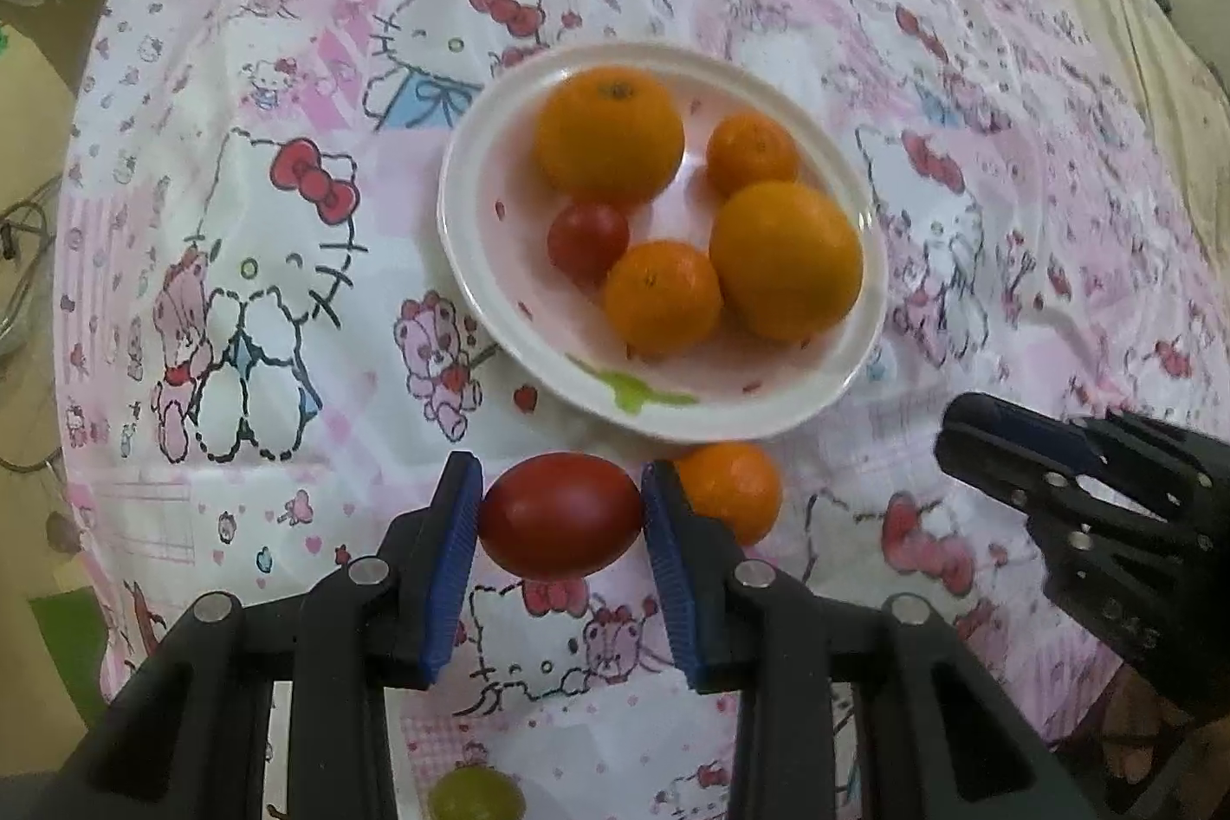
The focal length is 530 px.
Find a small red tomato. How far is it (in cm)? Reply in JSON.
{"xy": [587, 237], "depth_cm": 19.8}
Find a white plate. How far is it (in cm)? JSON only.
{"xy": [470, 267], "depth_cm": 18.9}
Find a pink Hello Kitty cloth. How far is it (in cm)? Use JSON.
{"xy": [280, 198], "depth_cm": 18.3}
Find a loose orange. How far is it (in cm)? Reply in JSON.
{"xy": [734, 490], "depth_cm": 16.1}
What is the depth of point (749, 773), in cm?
4.3
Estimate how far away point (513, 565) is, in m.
0.11
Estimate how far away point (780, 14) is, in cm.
28.6
